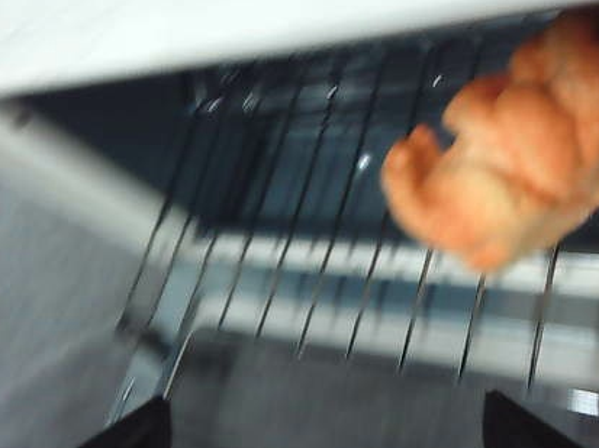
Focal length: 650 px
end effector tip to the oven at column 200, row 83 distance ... 0.29 m.
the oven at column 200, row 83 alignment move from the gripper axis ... 0.07 m to the left / 0.03 m up.
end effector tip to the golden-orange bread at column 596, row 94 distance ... 0.13 m.
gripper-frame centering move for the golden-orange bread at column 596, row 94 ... 0.08 m to the right / 0.05 m up.
